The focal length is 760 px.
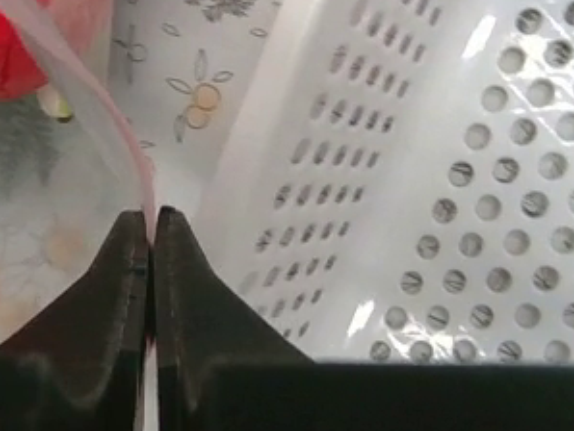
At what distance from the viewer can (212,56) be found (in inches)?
10.15

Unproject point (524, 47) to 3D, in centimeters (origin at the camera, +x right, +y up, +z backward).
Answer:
(6.7, 4.9, -22.5)

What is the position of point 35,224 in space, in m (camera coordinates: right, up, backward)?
(-0.097, -0.004, -0.284)

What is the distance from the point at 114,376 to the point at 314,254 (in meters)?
0.149

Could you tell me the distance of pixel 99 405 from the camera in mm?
43

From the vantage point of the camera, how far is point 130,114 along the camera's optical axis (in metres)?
0.269

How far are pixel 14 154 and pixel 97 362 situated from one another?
230mm

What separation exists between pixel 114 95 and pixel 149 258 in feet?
0.554

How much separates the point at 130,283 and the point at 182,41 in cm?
17.3

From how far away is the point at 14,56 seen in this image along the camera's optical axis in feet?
0.556

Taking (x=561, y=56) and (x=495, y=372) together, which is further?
(x=561, y=56)

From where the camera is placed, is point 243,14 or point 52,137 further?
point 52,137

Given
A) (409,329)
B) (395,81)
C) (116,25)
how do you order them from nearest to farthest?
(395,81) → (409,329) → (116,25)

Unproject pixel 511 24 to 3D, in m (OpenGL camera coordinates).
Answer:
(0.064, 0.055, -0.225)

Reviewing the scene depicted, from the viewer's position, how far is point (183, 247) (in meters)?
0.120

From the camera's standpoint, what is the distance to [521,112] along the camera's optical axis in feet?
0.744

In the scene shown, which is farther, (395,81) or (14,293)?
(14,293)

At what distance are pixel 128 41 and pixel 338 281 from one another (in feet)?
0.372

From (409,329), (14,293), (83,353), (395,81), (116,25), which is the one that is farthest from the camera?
(14,293)

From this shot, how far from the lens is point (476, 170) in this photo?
0.232 m

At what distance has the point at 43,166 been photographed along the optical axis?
282 millimetres

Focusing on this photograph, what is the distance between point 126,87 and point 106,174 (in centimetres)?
3.3

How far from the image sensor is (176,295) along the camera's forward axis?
0.326 feet
